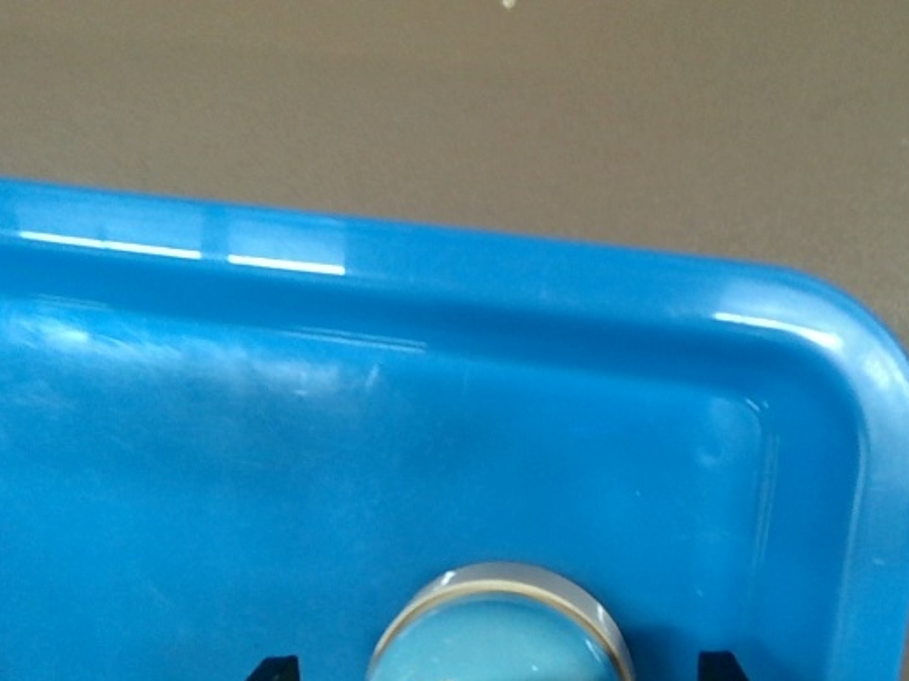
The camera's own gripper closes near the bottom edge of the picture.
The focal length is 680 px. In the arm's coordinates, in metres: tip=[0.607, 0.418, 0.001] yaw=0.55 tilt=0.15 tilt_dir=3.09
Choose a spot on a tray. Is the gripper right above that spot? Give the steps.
Tray: pixel (263, 418)
Where the gripper would land: (499, 666)
Error right in the image ≈ -0.060 m
Error up in the image ≈ 0.061 m
Image right, in the arm's axes = (cos(yaw), sin(yaw)) = (cos(0.55), sin(0.55)) = (0.853, 0.523)
Image up, in the arm's axes = (-sin(yaw), cos(yaw)) = (-0.523, 0.853)
Move = error right × image right + error up × image up = -0.060 × (0.853, 0.523) + 0.061 × (-0.523, 0.853) = (-0.083, 0.021) m
Goal = tip + move = (0.607, 0.418) + (-0.083, 0.021) = (0.524, 0.439) m
Distance to move = √((-0.083)² + 0.021²) = 0.086 m
Lined up (within 0.02 m)? 0.086 ≥ 0.02, so no
